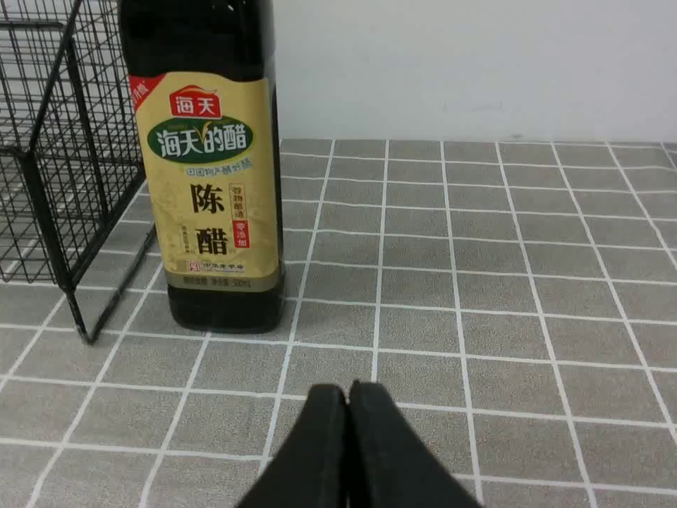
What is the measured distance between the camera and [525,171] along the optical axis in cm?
54.7

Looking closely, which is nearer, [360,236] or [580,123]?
[360,236]

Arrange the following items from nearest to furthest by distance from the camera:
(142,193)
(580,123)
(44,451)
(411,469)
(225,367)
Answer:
(411,469) → (44,451) → (225,367) → (142,193) → (580,123)

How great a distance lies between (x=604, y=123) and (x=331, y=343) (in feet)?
1.216

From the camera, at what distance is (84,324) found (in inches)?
14.00

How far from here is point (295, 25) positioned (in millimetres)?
525

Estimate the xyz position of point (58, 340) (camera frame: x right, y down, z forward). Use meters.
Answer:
(-0.152, 0.047, 0.345)

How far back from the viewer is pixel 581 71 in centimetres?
55.0

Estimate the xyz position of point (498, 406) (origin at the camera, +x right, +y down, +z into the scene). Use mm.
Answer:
(79, 75, 317)

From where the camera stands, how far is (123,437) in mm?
290

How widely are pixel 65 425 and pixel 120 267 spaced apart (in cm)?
13.2

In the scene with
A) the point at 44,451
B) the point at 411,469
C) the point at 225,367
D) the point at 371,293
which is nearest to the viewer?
the point at 411,469

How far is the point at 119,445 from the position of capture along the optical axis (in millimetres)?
286

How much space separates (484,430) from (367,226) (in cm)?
19.3

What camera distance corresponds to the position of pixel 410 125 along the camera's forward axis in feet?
1.902

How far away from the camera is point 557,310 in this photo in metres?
0.384

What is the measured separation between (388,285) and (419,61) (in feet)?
0.772

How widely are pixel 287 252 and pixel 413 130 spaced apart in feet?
0.713

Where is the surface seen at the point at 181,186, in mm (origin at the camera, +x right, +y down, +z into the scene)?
(-73, -31, 298)

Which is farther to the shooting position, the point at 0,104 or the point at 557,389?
the point at 0,104

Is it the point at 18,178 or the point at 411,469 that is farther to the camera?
the point at 18,178

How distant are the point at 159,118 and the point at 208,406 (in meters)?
0.137

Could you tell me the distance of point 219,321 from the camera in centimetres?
34.9
